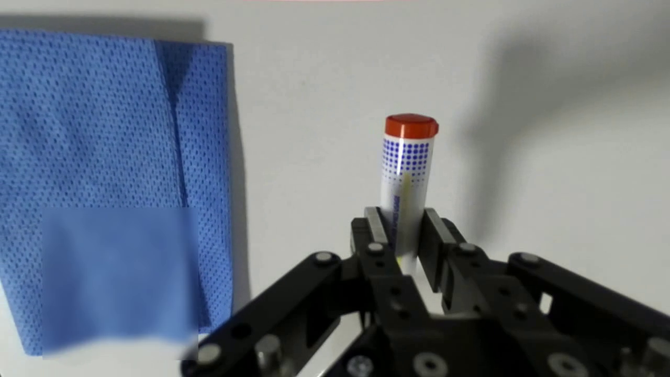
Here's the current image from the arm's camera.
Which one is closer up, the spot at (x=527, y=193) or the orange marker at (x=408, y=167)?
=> the orange marker at (x=408, y=167)
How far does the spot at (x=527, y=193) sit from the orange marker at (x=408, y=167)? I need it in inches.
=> 5.7 in
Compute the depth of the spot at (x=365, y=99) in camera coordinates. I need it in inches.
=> 8.5 in
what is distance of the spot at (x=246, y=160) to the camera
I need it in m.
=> 0.222 m
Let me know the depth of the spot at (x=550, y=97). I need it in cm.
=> 22.9 cm
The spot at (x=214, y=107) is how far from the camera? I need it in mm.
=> 203 mm
